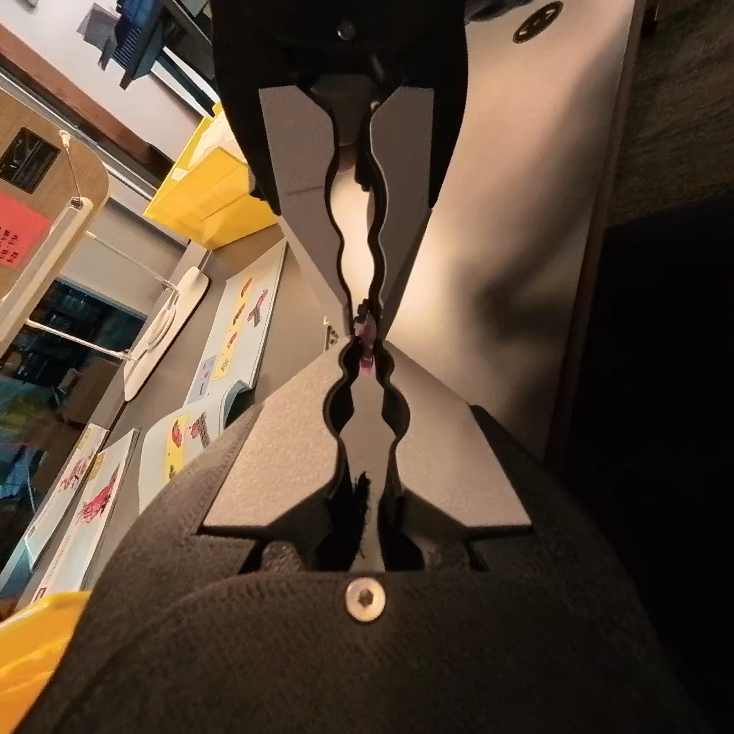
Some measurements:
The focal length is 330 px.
Input: How far apart, point to point, are the wooden board at (80, 165) and the dark plate at (26, 159)? Reply in plain English.
Output: Looks like 5.3 cm.
Input: How far apart, point to point, are the pink sheet at (7, 233) and the spot at (698, 7)? Reply in plain English.
Output: Looks like 183.9 cm.
Input: How far apart, point to point, are the spot at (80, 60) and the spot at (118, 227)? Reply in plain English.
Output: Looks like 181.7 cm.
Input: How far apart, point to point, are the spot at (212, 287) and the spot at (361, 207)? Reply in plain English.
Output: Looks like 28.3 cm.
Input: How far apart, point to point, are the spot at (98, 113) and the spot at (33, 400)? Reply in plain English.
Output: Looks like 319.4 cm.
